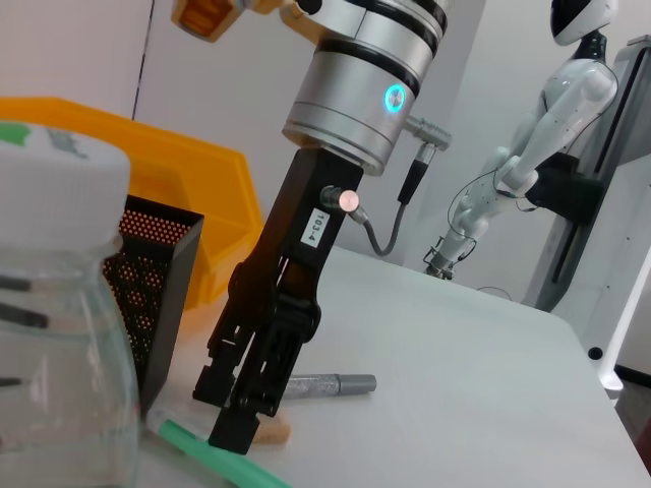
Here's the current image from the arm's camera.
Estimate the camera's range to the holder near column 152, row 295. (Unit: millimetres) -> 305
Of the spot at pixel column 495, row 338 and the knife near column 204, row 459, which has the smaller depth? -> knife near column 204, row 459
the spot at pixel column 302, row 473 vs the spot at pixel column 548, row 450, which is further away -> spot at pixel column 548, row 450
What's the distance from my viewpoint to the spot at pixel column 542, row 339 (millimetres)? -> 654
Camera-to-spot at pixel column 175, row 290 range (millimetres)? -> 330
